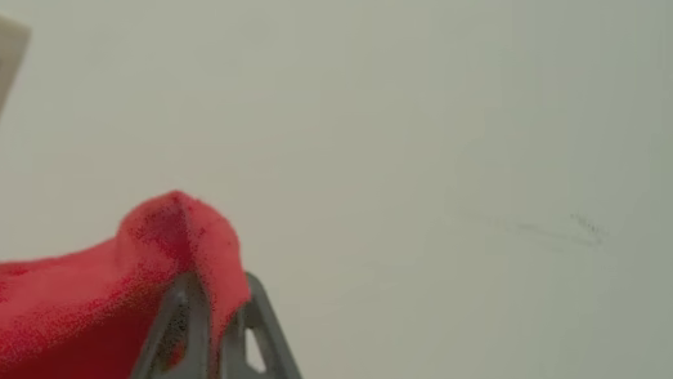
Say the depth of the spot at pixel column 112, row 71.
40.6 cm
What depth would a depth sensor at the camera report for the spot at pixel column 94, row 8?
40.8 cm
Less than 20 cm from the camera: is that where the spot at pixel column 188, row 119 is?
no
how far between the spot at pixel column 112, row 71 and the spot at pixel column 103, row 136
4.3 cm
